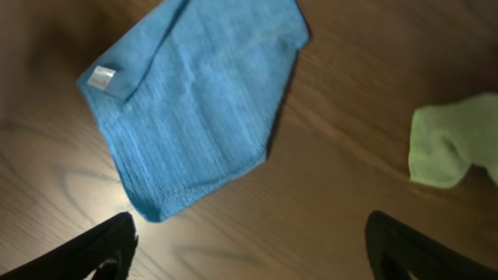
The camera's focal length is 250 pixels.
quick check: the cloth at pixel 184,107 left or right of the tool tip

left

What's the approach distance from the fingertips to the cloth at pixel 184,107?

around 248 mm

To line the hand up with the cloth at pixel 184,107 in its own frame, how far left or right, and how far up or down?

84 mm to the left, 30 mm down

